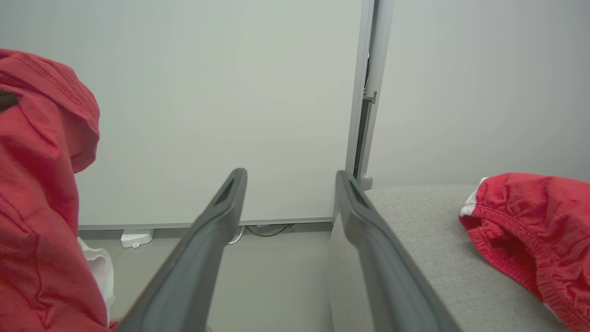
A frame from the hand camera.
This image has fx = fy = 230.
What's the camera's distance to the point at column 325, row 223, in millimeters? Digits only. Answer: 881
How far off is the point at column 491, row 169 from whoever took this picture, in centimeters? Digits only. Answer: 74.0
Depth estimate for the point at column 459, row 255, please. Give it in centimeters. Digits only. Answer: 27.1
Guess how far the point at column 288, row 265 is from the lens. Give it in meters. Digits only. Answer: 0.699
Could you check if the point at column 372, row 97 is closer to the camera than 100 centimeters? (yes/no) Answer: Yes
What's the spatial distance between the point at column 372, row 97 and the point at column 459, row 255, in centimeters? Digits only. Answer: 46.1
